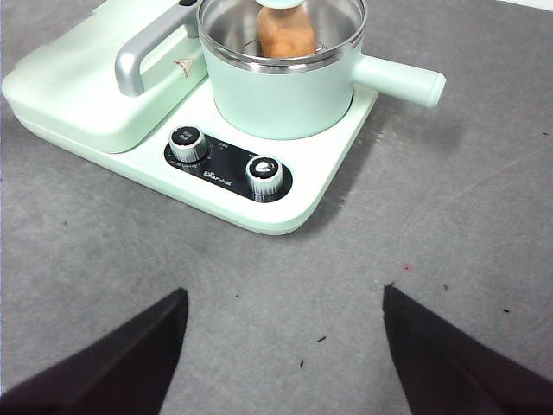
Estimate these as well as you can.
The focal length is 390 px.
### How much should the hand move in the plane at right angles to the fingers to point right at the steamer at (281, 98), in centimetres? A rough figure will do. Answer in JSON. Count right and down as positive.
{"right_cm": 0, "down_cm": -4}

### Would the hand remain short of the steamer at (281, 98) following a 20 centimetres forward move along its axis? Answer in JSON.
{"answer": true}

